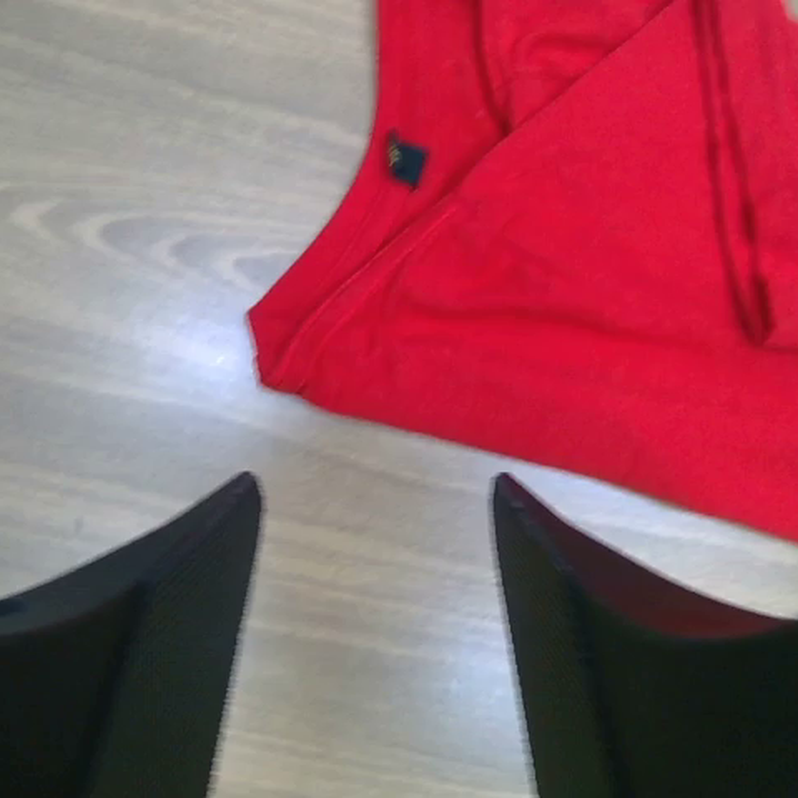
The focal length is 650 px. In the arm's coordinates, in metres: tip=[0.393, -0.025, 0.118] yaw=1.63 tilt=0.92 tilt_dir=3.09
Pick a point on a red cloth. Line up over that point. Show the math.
Red cloth: at (649, 278)
Where the gripper would land: (345, 466)
Error right in the image ≈ 0.120 m
Error up in the image ≈ 0.073 m
Image right, in the arm's axes = (cos(yaw), sin(yaw)) = (cos(1.63), sin(1.63)) = (-0.059, 0.998)
Image up, in the arm's axes = (-sin(yaw), cos(yaw)) = (-0.998, -0.059)
Move = error right × image right + error up × image up = 0.120 × (-0.059, 0.998) + 0.073 × (-0.998, -0.059) = (-0.080, 0.115) m
Goal = tip + move = (0.393, -0.025) + (-0.080, 0.115) = (0.313, 0.090) m
Length of the move = √((-0.080)² + 0.115²) = 0.140 m
Already lined up (within 0.02 m)? 0.140 ≥ 0.02, so no
